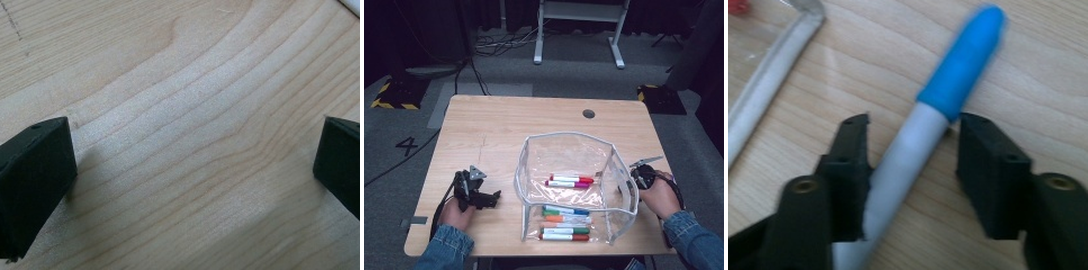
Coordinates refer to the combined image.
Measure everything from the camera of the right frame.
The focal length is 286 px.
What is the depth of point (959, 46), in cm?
10.9
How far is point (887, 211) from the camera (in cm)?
9.8
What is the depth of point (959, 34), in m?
0.11
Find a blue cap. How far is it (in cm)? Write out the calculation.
Location: (963, 58)
Edges: (950, 49), (982, 69)
Span in pixels = √((982 - 950)² + (69 - 49)²) = 38 px
True span ≈ 1.4 cm
Distance = focal length × true span / span in pixels = 286 × 1.4 / 38 = 10.5 cm
